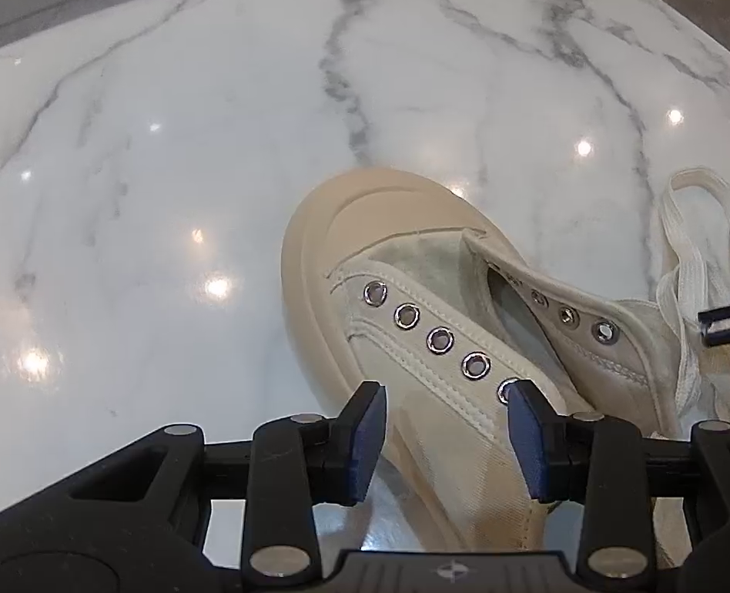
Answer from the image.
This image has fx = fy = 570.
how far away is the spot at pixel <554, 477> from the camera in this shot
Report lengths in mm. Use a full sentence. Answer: The spot at pixel <554, 477> has a depth from the camera of 101 mm.
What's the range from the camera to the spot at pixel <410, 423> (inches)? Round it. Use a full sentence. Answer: The camera is separated from the spot at pixel <410, 423> by 7 in.
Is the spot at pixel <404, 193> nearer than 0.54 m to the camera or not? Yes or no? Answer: Yes
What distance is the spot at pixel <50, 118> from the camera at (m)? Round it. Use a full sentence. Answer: The spot at pixel <50, 118> is at a depth of 0.34 m.
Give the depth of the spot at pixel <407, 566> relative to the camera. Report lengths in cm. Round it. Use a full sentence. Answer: Along the camera's viewing axis, the spot at pixel <407, 566> is 6 cm out.
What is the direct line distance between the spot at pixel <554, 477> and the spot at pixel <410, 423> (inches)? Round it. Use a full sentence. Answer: The straight-line distance between the spot at pixel <554, 477> and the spot at pixel <410, 423> is 3 in.
